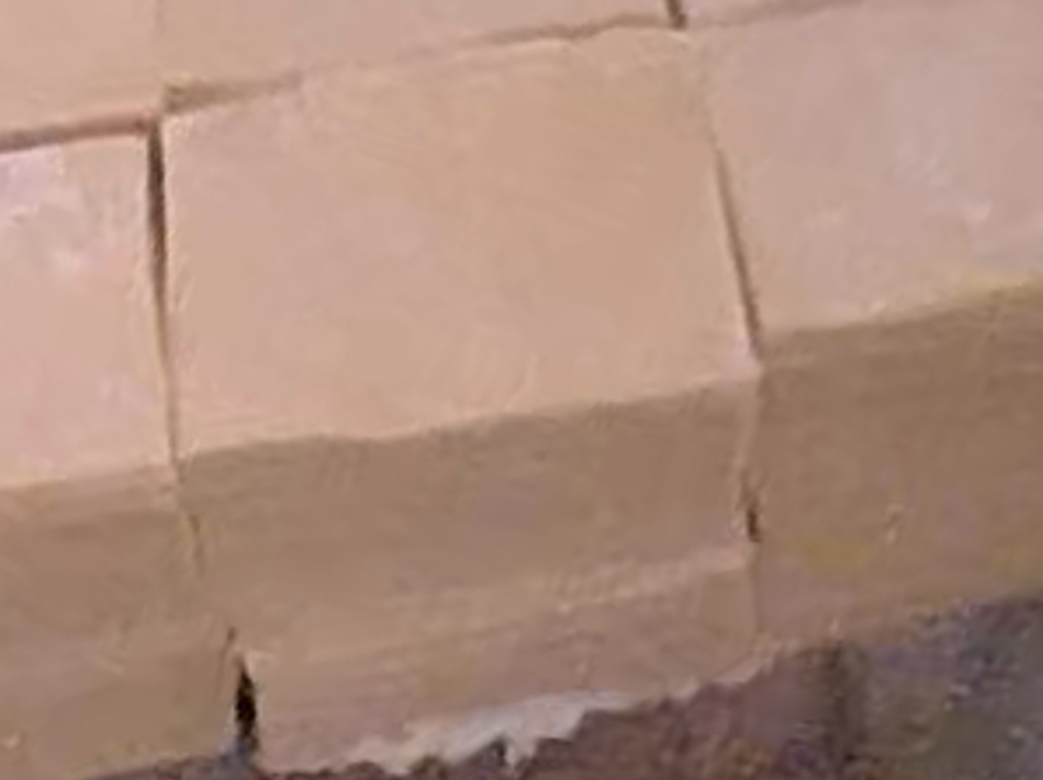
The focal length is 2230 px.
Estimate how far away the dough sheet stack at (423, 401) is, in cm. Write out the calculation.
Edges: (423, 60), (423, 752)
Actual size ≈ 10.7 cm
Size in the image = 752 − 60 = 692 px
Distance from the camera = focal length × actual size / size in the image = 2230 × 10.7 / 692 = 34.5 cm
